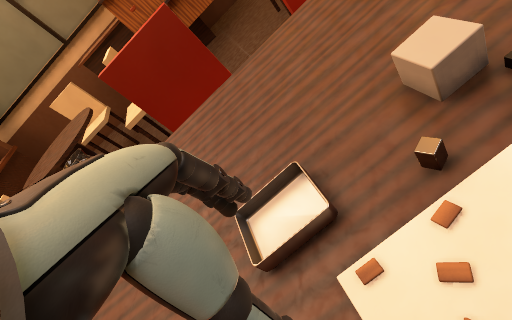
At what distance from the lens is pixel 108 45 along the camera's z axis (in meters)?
3.590

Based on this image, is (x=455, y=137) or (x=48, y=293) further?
(x=455, y=137)

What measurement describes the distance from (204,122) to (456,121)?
2.140 ft

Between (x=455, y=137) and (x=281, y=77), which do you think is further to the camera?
(x=281, y=77)

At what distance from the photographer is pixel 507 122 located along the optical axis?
34.3cm

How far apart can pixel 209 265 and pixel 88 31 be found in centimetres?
486.6

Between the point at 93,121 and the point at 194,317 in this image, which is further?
the point at 93,121

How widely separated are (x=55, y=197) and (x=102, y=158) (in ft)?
0.086

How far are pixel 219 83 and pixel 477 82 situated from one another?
1267mm

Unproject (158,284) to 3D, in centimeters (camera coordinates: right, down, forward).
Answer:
(-2.5, 3.2, 7.3)

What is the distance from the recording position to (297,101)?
629 millimetres

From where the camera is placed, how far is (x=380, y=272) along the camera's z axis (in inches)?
13.02

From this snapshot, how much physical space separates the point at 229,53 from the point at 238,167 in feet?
9.640

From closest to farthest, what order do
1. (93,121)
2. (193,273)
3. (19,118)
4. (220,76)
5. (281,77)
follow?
(193,273)
(281,77)
(220,76)
(93,121)
(19,118)

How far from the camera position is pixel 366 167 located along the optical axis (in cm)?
43.1

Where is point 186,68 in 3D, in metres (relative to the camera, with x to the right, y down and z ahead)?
(-0.350, -0.461, 1.418)

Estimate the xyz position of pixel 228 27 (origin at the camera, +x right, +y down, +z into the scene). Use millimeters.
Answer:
(-373, -1795, 3814)

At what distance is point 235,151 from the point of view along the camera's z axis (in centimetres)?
67.7

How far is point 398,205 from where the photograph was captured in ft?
1.218

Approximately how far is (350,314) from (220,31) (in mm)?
4160

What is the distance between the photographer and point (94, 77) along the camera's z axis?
4213mm

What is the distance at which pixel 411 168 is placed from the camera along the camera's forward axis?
0.387 metres

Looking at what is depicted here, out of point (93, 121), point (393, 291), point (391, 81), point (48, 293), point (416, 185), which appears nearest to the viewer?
point (48, 293)
